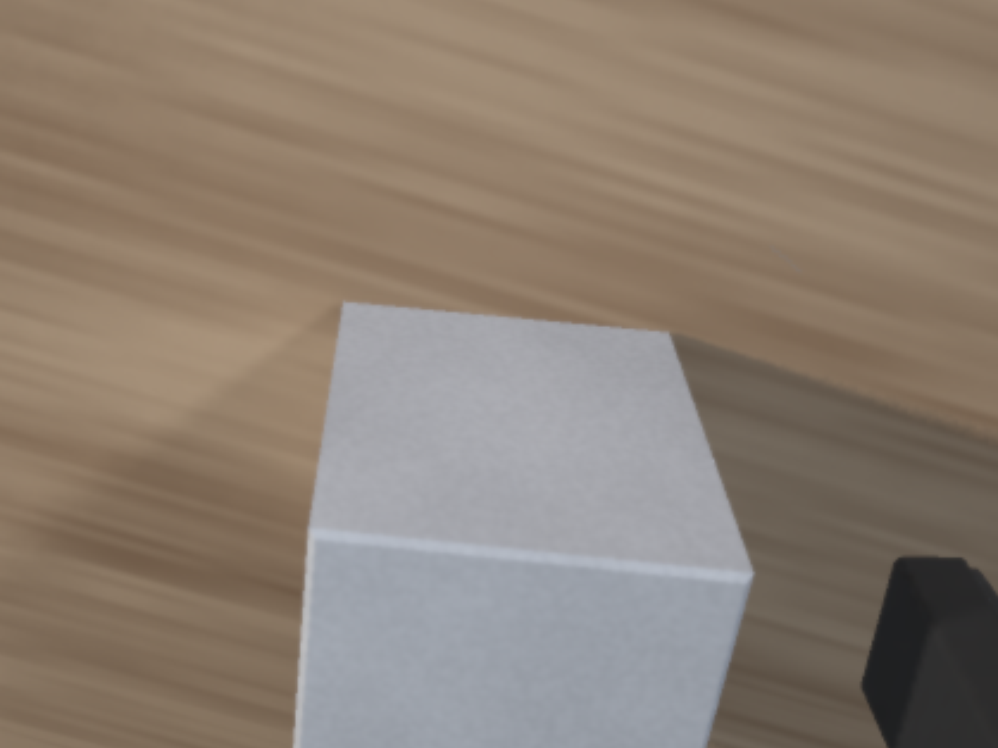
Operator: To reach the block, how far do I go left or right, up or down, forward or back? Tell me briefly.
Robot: 0.009 metres to the right, 0.015 metres up and 0.014 metres back from the fingertips.
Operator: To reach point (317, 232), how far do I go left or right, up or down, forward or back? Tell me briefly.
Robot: 0.007 metres to the left, 0.026 metres up and 0.023 metres forward from the fingertips.
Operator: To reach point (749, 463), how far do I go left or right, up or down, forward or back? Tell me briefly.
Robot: 0.038 metres to the right, 0.002 metres up and 0.021 metres forward from the fingertips.
